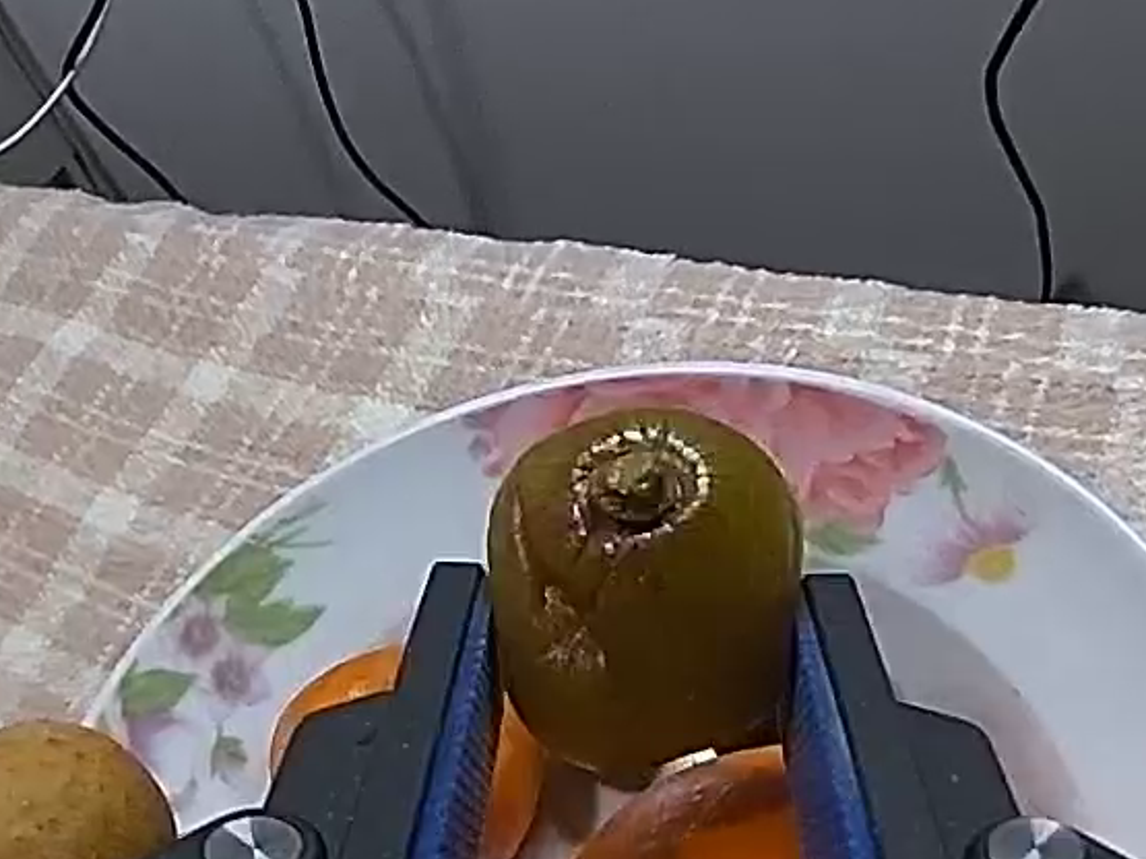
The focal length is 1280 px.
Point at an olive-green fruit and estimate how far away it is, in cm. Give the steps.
Pixel: (645, 593)
Opposite edges: (492, 597), (798, 597)
Size in pixels = 798 - 492 = 306 px
Real size ≈ 2.7 cm
Depth = focal length * real size / size in pixels = 1280 * 2.7 / 306 = 11.3 cm
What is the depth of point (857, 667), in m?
0.102
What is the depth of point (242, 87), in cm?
53.0
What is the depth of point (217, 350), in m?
0.288
